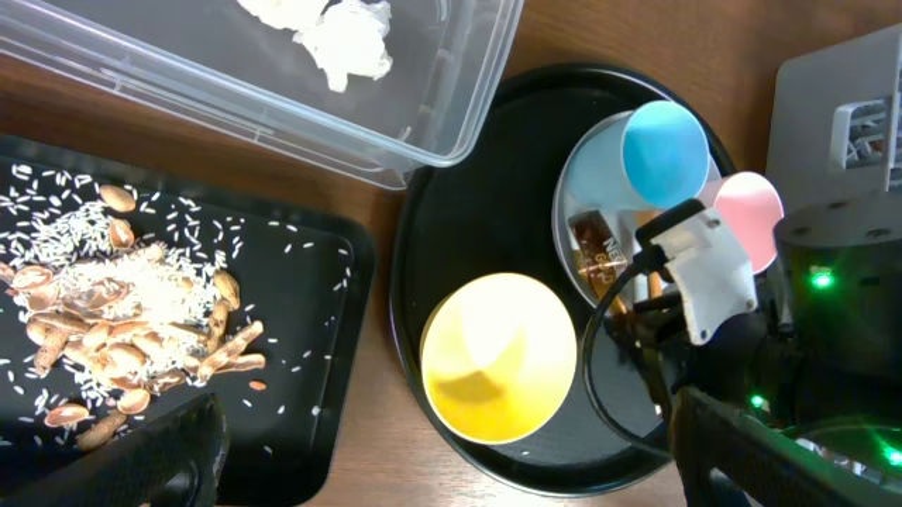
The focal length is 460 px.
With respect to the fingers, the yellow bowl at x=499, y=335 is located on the right.
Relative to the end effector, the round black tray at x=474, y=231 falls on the right.
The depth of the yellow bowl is 36.9 cm.
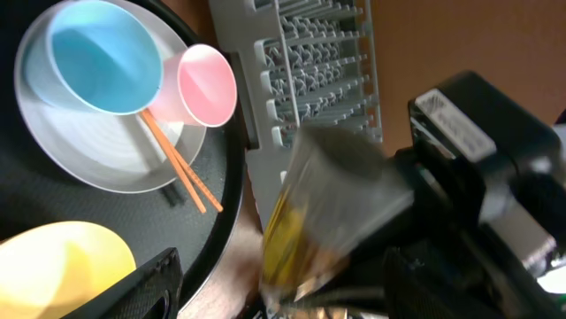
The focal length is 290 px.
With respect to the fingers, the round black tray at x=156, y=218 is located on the left.
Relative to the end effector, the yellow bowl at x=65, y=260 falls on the left.
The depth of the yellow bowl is 24.7 cm.
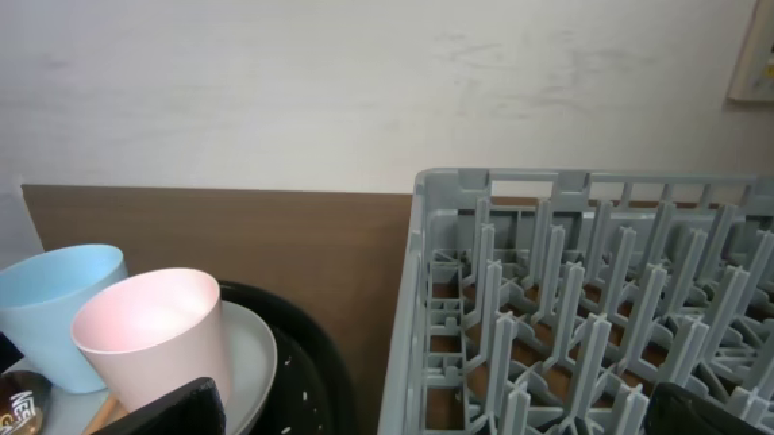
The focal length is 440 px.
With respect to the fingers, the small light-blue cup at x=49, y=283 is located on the left.
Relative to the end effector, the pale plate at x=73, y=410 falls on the left.
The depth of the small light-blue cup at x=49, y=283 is 30.2 cm.
